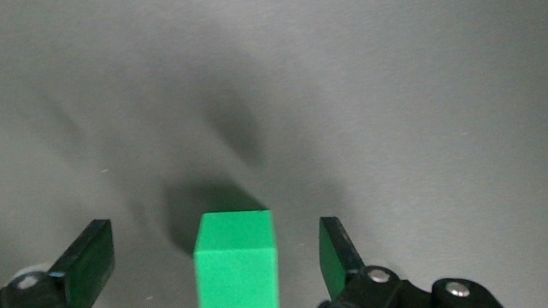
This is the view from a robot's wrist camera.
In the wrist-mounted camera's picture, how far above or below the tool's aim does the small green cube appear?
Down 0.5 cm

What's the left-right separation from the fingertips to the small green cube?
Right 0.8 cm

